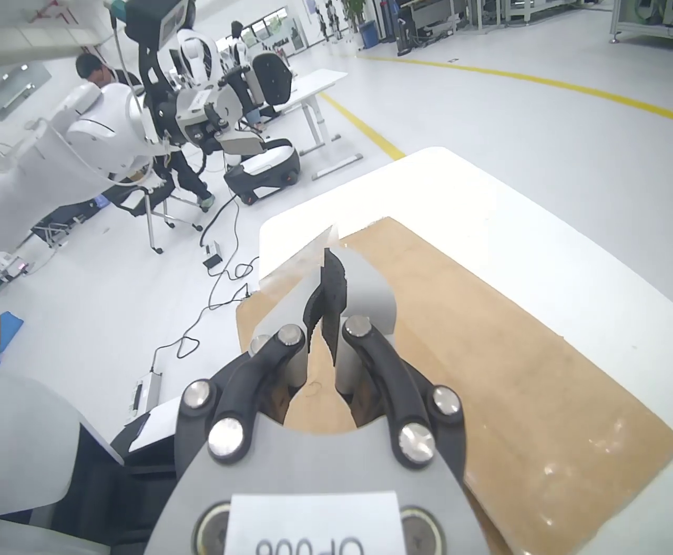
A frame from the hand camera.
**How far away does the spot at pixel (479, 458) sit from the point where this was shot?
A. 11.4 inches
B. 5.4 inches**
B

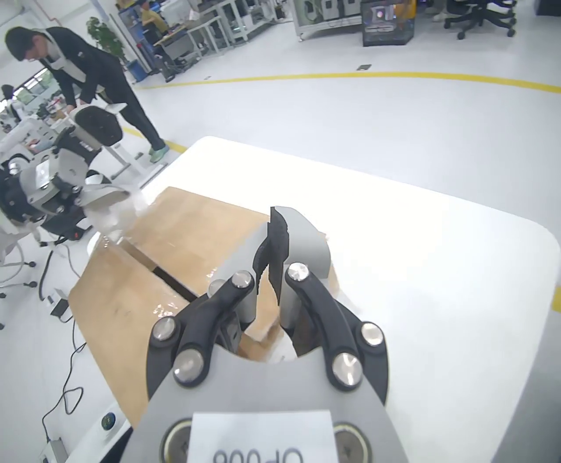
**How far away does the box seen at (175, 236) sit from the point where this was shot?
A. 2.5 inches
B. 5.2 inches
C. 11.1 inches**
C

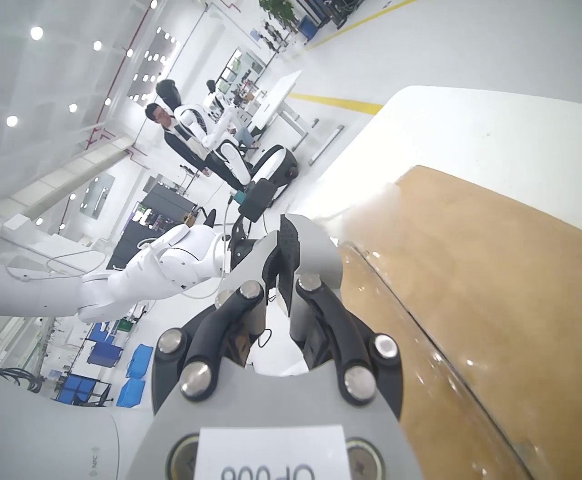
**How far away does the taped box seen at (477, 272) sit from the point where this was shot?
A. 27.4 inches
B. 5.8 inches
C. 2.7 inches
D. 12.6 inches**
B

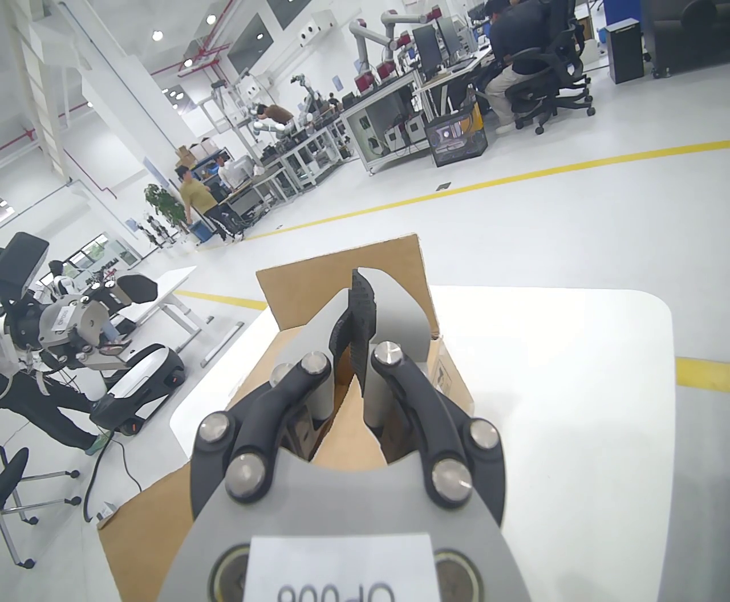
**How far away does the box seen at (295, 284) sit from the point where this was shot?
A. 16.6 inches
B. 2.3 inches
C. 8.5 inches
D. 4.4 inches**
A

